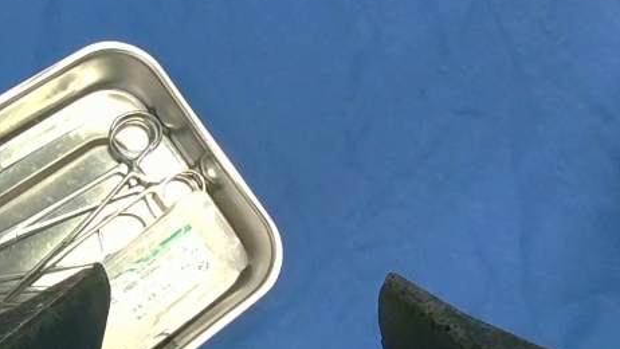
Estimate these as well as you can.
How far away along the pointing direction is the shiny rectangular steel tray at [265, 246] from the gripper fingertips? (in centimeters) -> 9.4
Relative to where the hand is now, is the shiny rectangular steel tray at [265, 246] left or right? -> right
